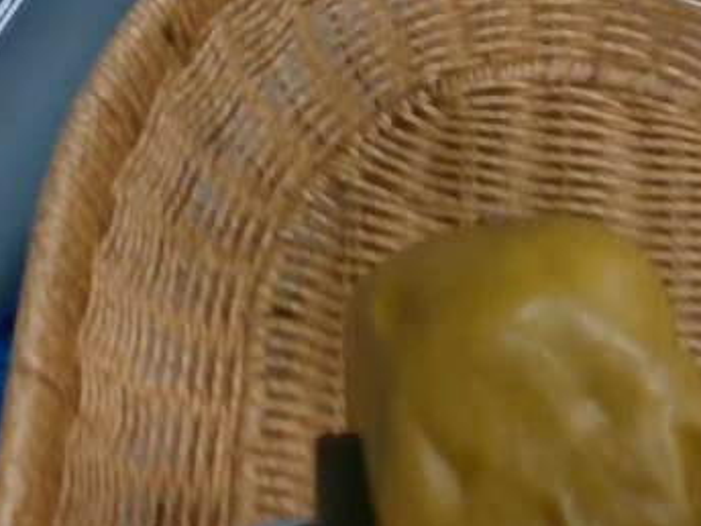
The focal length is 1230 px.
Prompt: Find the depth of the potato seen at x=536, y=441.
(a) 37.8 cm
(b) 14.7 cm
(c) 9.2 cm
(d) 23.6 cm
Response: (b)

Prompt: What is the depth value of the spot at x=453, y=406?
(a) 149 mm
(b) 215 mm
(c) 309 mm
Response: (a)

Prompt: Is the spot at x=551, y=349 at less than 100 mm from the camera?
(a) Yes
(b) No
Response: (b)

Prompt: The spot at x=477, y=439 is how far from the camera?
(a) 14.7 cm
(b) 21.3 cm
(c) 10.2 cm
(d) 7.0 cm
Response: (a)

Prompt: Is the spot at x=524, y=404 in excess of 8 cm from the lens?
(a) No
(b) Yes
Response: (b)

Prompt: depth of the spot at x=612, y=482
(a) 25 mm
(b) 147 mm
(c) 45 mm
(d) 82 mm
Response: (b)

